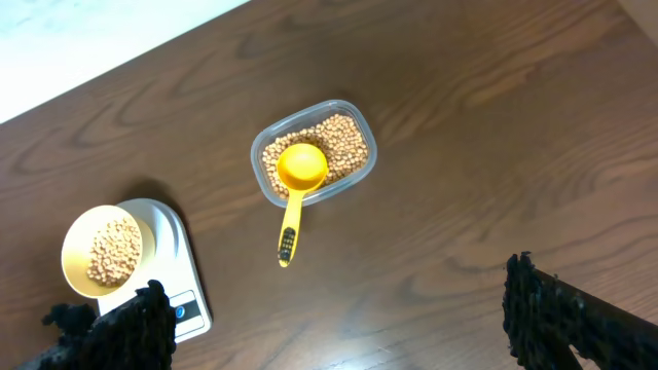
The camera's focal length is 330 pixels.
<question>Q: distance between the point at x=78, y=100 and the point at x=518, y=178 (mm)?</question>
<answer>~738 mm</answer>
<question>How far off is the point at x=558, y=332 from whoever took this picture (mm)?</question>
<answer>67 mm, roughly.</answer>
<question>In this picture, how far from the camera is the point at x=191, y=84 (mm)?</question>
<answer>That's 568 mm.</answer>
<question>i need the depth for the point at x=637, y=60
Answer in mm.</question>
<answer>It's 476 mm away.</answer>
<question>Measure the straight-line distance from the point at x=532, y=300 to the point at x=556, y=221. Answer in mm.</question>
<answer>Estimated: 452 mm.</answer>
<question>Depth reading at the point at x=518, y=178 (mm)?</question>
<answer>Around 464 mm.</answer>
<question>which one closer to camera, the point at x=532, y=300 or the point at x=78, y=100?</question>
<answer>Should be the point at x=532, y=300.</answer>
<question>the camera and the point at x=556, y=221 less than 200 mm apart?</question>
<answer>no</answer>
